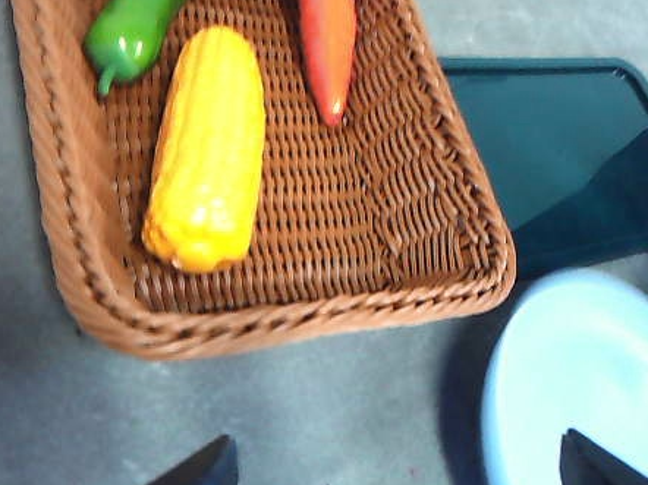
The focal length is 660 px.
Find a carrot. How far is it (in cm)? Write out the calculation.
Location: (327, 13)
Endpoints: (301, 33), (357, 32)
Span in pixels = sqrt((357 - 301)^2 + (33 - 32)^2) = 56 px
Real span: about 3.1 cm
Distance = focal length * real span / span in pixels = 660 * 3.1 / 56 = 36.5 cm
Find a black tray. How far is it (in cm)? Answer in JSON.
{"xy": [566, 144], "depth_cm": 48.2}
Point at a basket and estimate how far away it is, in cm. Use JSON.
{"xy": [434, 219], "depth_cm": 34.2}
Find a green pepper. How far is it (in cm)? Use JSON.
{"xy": [157, 5], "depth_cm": 32.9}
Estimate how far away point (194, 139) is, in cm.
28.3
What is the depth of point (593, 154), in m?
0.491
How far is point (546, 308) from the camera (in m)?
0.388
